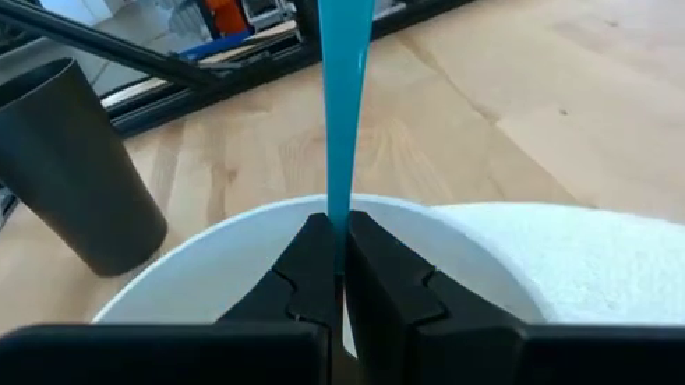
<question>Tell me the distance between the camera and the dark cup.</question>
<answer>255mm</answer>
